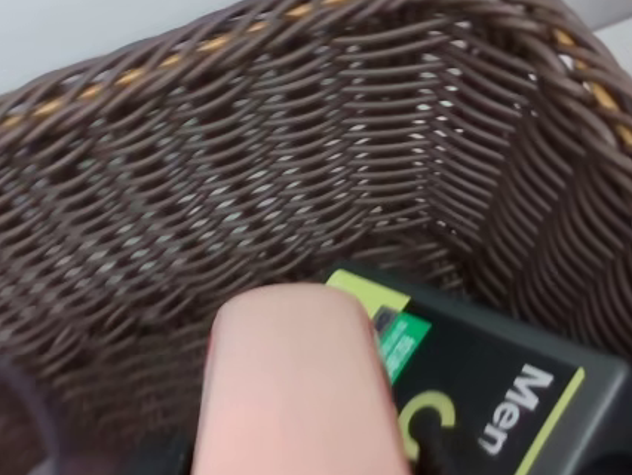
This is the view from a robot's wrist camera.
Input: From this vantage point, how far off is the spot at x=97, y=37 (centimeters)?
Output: 41.2cm
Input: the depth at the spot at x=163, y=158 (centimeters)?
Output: 34.3cm
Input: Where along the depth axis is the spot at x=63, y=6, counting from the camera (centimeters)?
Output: 39.7cm
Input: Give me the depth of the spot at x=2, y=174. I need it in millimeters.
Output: 328mm
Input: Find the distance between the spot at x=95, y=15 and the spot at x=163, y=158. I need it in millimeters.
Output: 102mm
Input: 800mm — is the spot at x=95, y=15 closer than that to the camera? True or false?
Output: True
